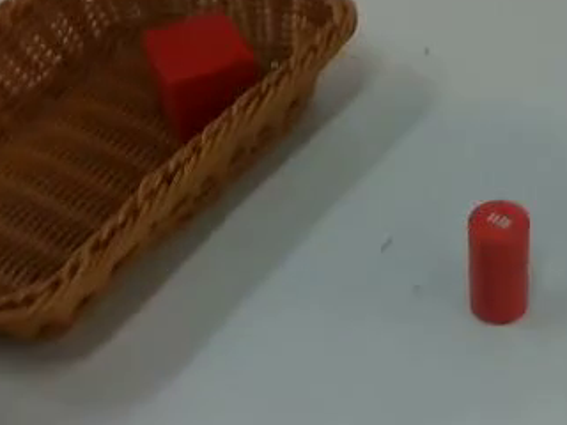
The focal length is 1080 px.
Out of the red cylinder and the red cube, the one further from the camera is the red cube.
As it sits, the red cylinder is 6 centimeters tall.
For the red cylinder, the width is 3 centimeters.
